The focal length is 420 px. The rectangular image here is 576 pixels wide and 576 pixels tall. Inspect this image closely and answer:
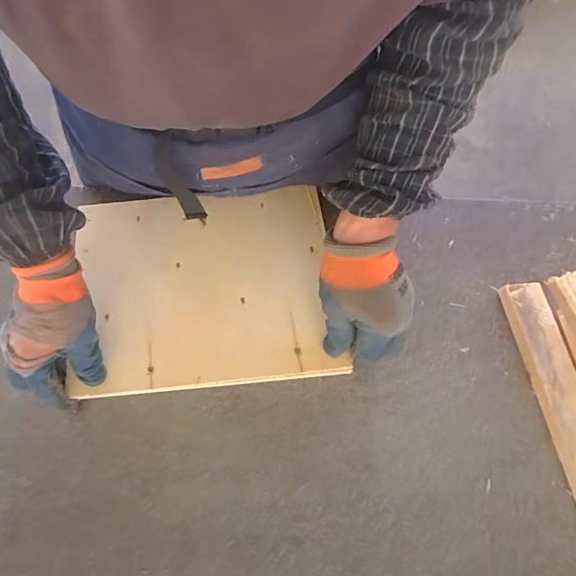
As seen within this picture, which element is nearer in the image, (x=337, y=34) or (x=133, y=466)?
(x=337, y=34)

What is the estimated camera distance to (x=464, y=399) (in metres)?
0.49

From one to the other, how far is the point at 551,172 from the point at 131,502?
161.0 centimetres

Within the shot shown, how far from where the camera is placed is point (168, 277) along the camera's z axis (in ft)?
1.58

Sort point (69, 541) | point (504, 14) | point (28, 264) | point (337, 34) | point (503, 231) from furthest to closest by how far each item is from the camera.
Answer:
point (503, 231), point (69, 541), point (28, 264), point (504, 14), point (337, 34)

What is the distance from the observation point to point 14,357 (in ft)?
1.20

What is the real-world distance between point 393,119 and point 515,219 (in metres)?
0.28

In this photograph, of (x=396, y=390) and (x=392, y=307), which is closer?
(x=392, y=307)

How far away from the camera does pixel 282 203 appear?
51.9 centimetres

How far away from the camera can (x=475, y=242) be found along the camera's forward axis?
0.55 meters

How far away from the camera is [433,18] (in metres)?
0.32

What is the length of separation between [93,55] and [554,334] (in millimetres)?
521

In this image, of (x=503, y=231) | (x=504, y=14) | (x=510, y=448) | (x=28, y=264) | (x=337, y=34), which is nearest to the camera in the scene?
(x=337, y=34)

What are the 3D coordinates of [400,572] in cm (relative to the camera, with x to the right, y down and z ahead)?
(9.8, 25.6, 44.5)

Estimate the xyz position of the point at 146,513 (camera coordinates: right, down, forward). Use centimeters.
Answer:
(-14.3, 21.8, 43.5)

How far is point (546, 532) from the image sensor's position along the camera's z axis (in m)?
0.46

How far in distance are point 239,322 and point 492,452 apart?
0.28 meters

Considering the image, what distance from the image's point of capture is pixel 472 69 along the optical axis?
338 mm

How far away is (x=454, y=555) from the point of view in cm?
45.2

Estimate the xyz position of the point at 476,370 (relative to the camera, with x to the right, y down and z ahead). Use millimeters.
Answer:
(198, 83, 500)

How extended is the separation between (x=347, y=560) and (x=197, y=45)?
46.3 cm

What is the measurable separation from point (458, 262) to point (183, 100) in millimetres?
394

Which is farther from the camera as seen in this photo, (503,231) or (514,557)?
(503,231)
